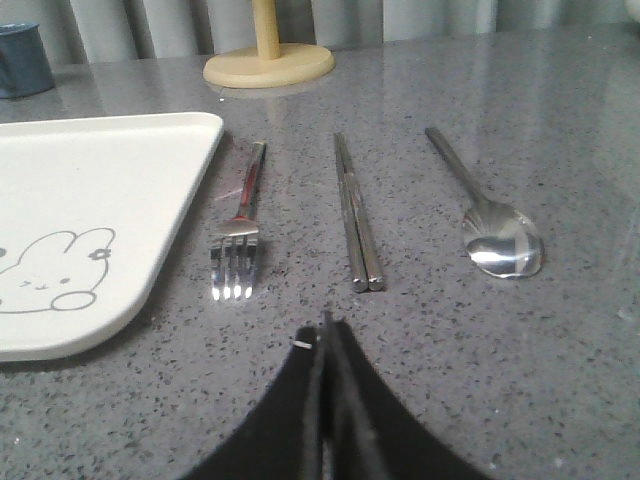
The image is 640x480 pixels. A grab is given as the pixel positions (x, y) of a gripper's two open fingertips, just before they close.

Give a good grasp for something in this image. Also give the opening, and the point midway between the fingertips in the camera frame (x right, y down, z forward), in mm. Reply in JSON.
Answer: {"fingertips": [[189, 262], [282, 246]], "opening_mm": 47, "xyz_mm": [-41, 13, 250]}

